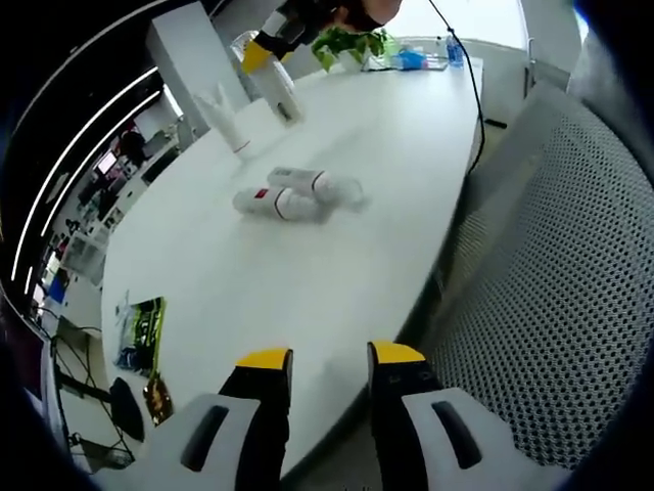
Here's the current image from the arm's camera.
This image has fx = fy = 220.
Of the spot at pixel 174,328 and the spot at pixel 223,85, which lies nearer to the camera? -> the spot at pixel 174,328
What's the range from the camera to the spot at pixel 294,242? -> 21.2 centimetres
Could you tell me how far apart the spot at pixel 385,75 and the spot at pixel 445,140 really are? -> 60.5 centimetres
Okay, the spot at pixel 268,285 versus the spot at pixel 385,75: which one's closer to the camera? -> the spot at pixel 268,285
How far off is the spot at pixel 445,140 from whoever took this picture? -> 25.0 centimetres
I'm wondering how far the spot at pixel 294,242 is from the spot at pixel 223,85. -> 304.0 centimetres
How much distance separates the camera from the spot at pixel 450,274? -> 15.1 centimetres
